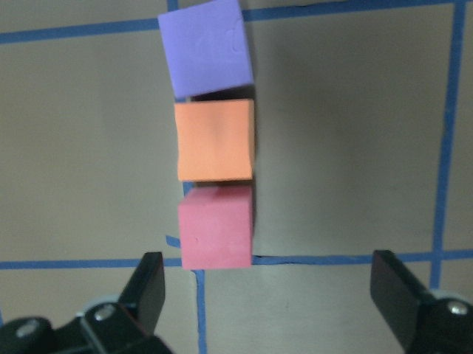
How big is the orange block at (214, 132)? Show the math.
True size ≈ 5.9 cm
Opposite edges: (213, 101), (217, 180)
Size in the image = sqrt((217 - 213)^2 + (180 - 101)^2) = 79 px
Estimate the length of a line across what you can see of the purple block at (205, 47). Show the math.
True size ≈ 5.6 cm
Opposite edges: (166, 56), (245, 39)
Size in the image = sqrt((245 - 166)^2 + (56 - 39)^2) = 81 px
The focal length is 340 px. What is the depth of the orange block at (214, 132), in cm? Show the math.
Distance from the camera = focal length * true size / size in the image = 340 * 5.9 / 79 = 25.4 cm
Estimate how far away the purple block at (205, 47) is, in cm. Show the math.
Distance from the camera = focal length * true size / size in the image = 340 * 5.6 / 81 = 23.5 cm
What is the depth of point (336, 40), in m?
0.283
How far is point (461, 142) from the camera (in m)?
0.291
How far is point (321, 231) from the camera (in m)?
0.314
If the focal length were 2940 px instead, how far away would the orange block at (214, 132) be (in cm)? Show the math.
Distance from the camera = focal length * true size / size in the image = 2940 * 5.9 / 79 = 219.6 cm
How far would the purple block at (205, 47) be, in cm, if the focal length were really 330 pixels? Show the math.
Distance from the camera = focal length * true size / size in the image = 330 * 5.6 / 81 = 22.8 cm
